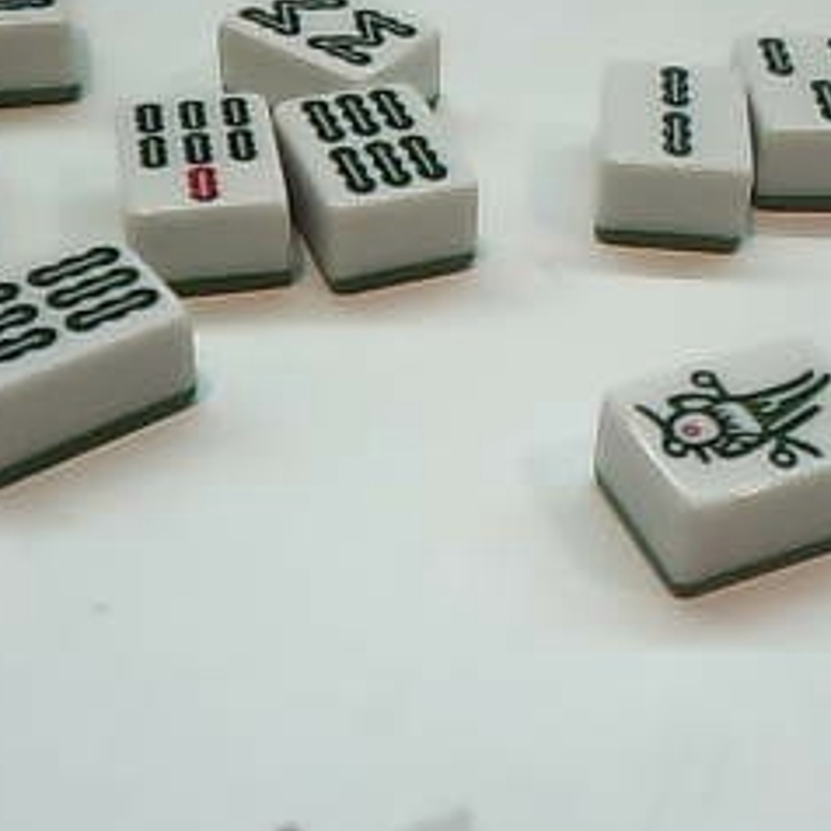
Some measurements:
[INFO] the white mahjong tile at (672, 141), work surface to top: 0.02m
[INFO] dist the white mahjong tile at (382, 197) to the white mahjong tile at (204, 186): 0.04m
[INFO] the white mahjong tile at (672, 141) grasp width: 0.03m
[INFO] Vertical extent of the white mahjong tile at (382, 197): 0.02m
